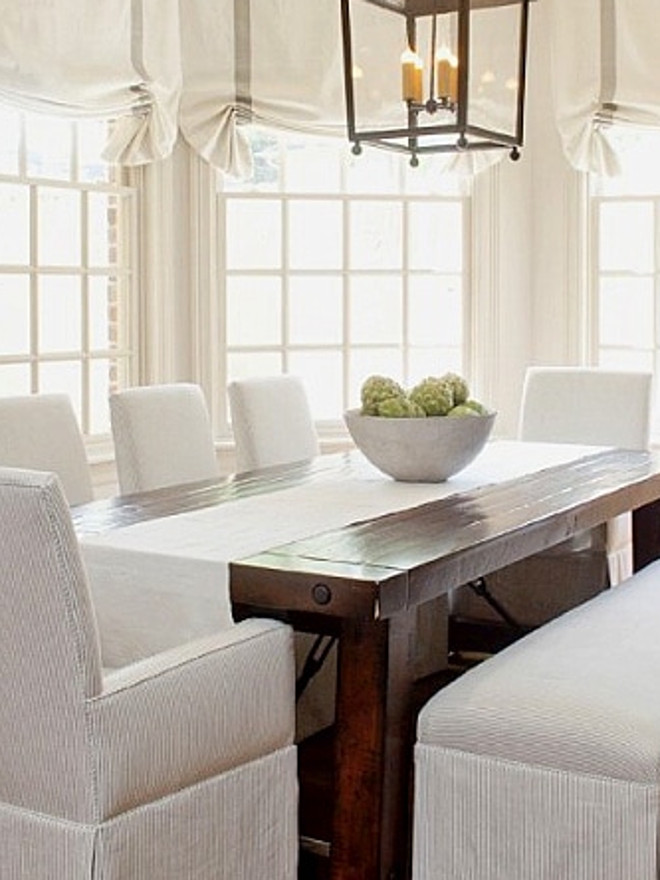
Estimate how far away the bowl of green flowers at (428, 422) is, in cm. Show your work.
Edge pixels: (345, 422), (494, 422)
Physical size ≈ 38.9 cm
Apparent size = 494 − 345 = 149 px
Focal length ≈ 1370 px
Depth = focal length × physical size ÷ apparent size = 1370 × 38.9 ÷ 149 = 357.7 cm
